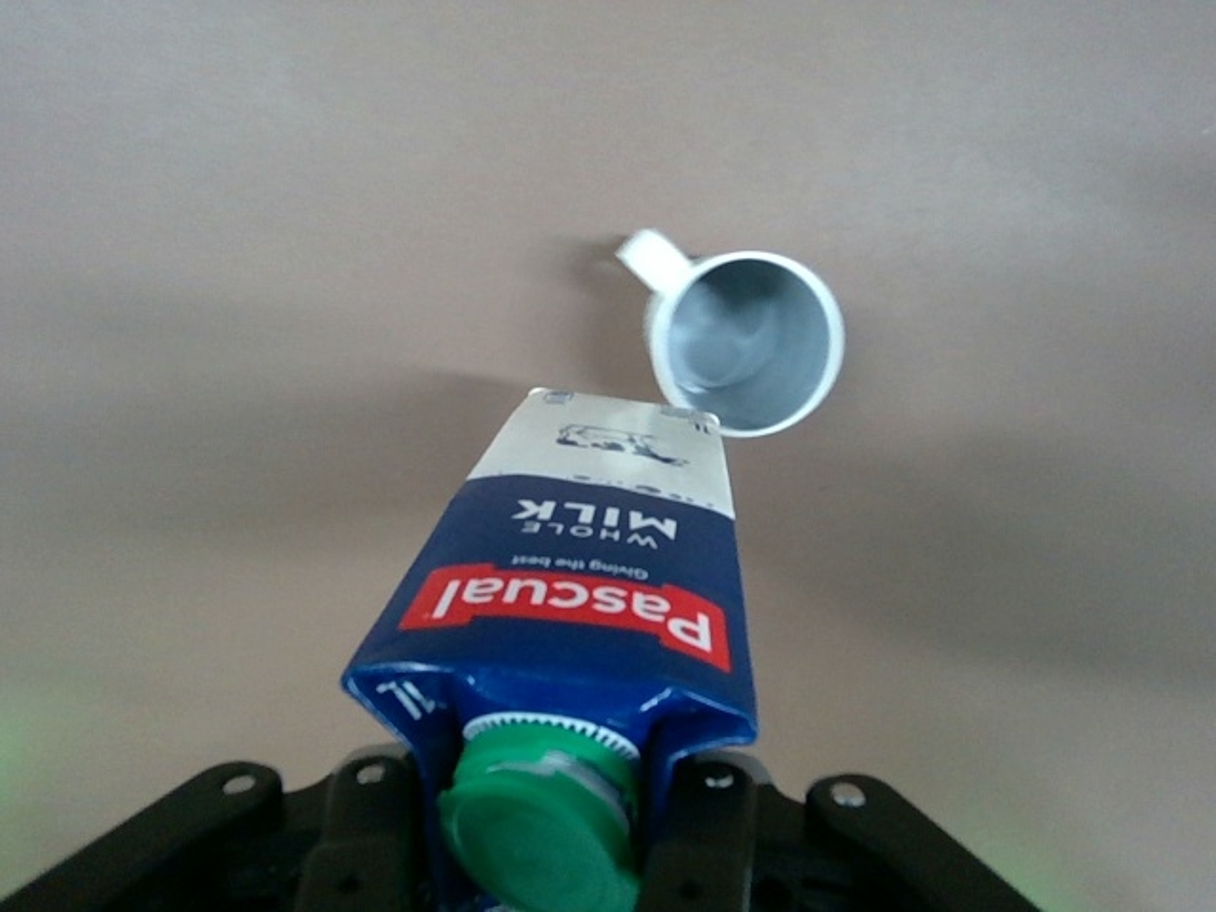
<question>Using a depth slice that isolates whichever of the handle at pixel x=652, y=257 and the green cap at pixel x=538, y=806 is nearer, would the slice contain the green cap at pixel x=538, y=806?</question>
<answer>yes</answer>
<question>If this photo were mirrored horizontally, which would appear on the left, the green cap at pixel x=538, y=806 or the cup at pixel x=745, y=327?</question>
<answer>the cup</answer>
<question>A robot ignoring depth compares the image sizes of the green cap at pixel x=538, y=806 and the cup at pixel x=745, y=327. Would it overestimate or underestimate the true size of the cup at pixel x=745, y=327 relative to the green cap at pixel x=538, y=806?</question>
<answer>underestimate</answer>
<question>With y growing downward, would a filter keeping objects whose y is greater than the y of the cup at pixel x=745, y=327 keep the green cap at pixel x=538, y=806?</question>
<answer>yes</answer>
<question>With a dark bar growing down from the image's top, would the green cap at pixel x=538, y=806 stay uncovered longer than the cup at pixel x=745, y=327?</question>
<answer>yes</answer>
